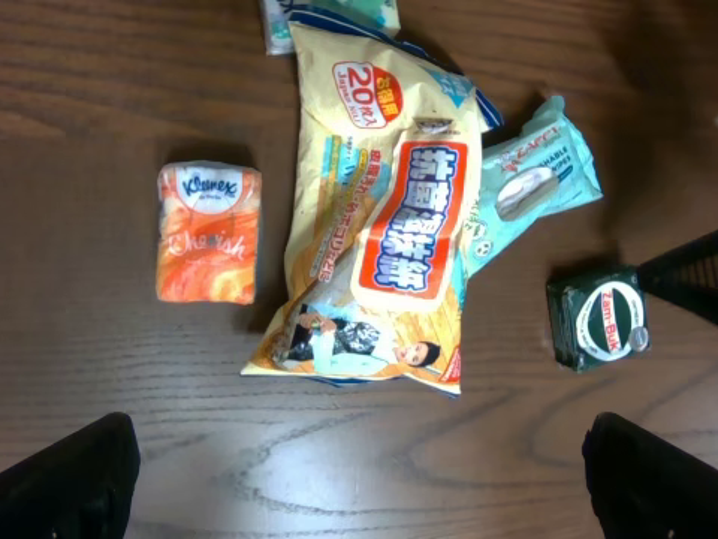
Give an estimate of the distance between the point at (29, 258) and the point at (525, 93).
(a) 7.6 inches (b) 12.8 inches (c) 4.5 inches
b

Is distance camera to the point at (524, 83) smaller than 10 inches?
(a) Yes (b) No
b

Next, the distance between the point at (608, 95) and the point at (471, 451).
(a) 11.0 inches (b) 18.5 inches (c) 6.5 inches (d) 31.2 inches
a

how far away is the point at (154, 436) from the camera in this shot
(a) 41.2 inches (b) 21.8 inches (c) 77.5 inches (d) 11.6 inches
d

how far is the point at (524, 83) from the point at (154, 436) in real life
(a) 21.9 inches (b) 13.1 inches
b

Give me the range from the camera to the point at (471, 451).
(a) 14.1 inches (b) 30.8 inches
a

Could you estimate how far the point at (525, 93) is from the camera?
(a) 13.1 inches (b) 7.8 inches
a

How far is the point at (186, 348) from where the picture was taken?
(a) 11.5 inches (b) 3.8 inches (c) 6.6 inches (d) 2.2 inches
a

